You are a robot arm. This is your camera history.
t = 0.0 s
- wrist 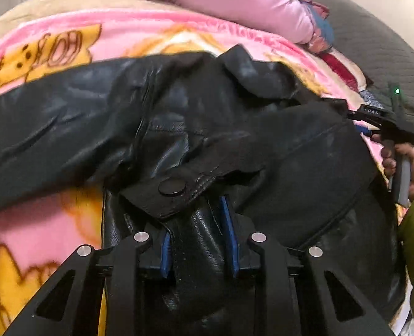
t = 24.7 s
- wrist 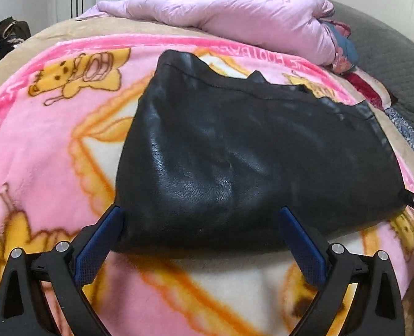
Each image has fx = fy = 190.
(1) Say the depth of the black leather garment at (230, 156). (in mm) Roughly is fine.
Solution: approximately 144 millimeters
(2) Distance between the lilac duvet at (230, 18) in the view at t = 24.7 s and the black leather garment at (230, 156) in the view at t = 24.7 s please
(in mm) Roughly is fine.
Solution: approximately 754 millimeters
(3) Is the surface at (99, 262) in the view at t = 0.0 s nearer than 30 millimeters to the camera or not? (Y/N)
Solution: N
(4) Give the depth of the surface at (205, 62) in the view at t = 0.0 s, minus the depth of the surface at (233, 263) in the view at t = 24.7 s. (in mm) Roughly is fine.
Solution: 106 millimeters
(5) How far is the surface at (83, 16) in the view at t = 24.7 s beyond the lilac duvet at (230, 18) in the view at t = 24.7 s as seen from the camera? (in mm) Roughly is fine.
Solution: approximately 204 millimeters
